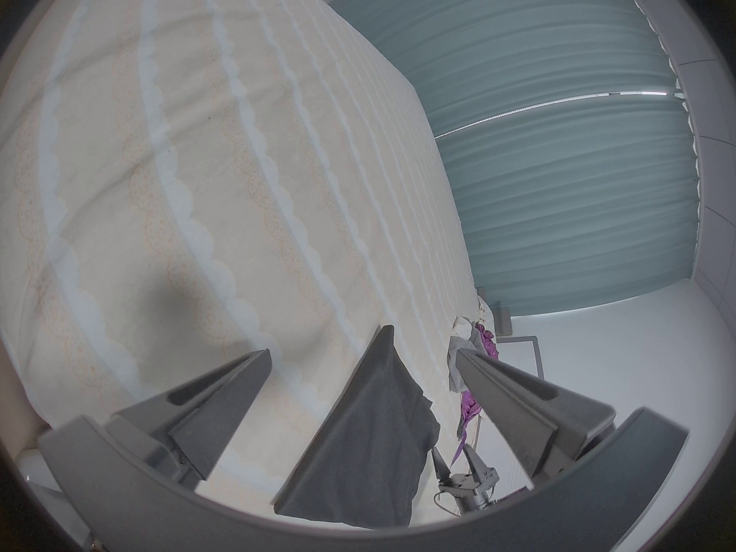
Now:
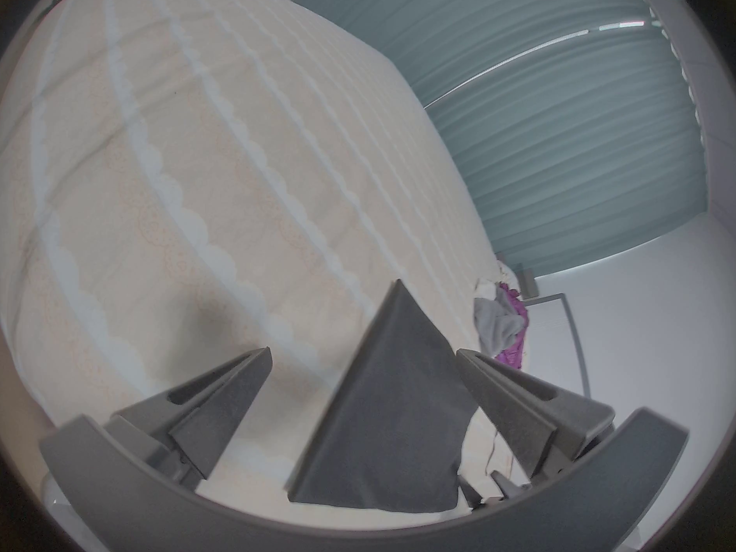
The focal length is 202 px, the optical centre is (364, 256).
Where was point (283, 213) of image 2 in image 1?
[303, 265]
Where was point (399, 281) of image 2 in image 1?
[390, 327]
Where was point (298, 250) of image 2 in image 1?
[311, 302]
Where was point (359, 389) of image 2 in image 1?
[346, 422]
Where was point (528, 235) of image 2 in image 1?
[510, 276]
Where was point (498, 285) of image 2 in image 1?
[475, 325]
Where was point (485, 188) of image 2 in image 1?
[478, 225]
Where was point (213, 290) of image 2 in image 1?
[238, 340]
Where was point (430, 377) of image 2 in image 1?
[402, 412]
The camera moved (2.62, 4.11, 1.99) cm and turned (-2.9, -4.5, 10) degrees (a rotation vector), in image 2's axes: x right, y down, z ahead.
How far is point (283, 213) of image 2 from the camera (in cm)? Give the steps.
Match in image 1: (303, 265)
Lens distortion: small
Corrected for the turn = (303, 265) rotated by (2.9, 4.5, -10) degrees = (322, 264)
Parallax in y = 264 - 213 = 51 px
Pixels from centre = 264 - 256 = 8 px
Depth = (focal length * move down - pixels from centre * move ahead) / parallax = (202 * 4.11 - 8 * 1.99) / 51 = (830.22 - 15.92) / 51 = 814.3 / 51 = 16.0 cm
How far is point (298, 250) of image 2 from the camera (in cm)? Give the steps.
Match in image 1: (311, 302)
Lens distortion: small
Corrected for the turn = (311, 302) rotated by (2.9, 4.5, -10) degrees = (336, 298)
Parallax in y = 298 - 250 = 48 px
Pixels from centre = 298 - 256 = 42 px
Depth = (focal length * move down - pixels from centre * move ahead) / parallax = (202 * 4.11 - 42 * 1.99) / 48 = (830.22 - 83.58) / 48 = 746.64 / 48 = 15.6 cm
